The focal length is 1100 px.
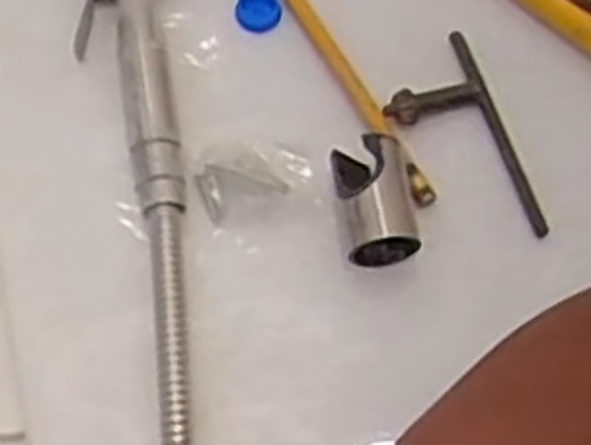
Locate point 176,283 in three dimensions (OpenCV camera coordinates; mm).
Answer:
(-50, 26, 468)

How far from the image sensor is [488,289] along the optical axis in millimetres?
478

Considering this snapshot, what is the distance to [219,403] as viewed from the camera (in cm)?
46.0

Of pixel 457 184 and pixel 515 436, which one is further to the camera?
pixel 457 184

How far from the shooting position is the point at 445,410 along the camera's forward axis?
1.251ft

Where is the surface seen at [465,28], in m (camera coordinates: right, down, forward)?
(0.084, -0.096, 0.543)

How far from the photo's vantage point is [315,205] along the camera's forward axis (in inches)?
19.10

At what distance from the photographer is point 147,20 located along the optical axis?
1.670 feet

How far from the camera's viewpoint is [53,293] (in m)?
0.500

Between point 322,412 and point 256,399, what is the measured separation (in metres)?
0.028

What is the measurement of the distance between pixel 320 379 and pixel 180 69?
155mm

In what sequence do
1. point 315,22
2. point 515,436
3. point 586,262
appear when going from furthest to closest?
1. point 315,22
2. point 586,262
3. point 515,436

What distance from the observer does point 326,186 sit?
48.7 cm

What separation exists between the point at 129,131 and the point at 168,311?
83 millimetres

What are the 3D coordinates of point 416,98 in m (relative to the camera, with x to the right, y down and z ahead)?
(0.055, -0.057, 0.503)

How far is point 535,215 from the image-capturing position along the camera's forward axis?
0.488m

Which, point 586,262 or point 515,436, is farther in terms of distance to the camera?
point 586,262

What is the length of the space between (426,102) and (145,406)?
0.185 m

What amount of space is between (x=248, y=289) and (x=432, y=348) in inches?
3.26

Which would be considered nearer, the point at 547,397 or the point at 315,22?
the point at 547,397

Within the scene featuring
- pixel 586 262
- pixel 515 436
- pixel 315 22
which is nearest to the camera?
pixel 515 436

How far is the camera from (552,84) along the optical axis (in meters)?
0.520

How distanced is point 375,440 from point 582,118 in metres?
0.181
